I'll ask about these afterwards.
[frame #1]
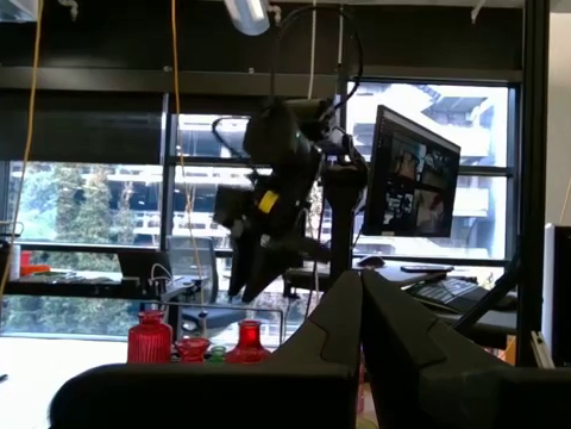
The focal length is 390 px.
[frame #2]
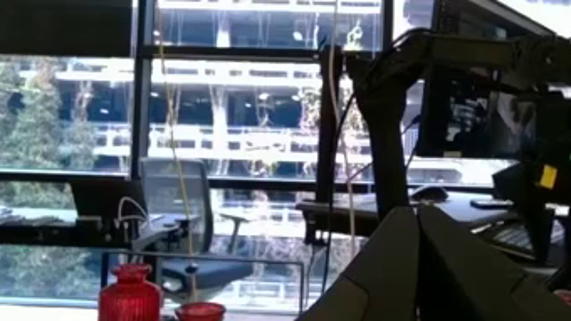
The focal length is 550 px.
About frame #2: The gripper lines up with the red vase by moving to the left.
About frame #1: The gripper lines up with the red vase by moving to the left.
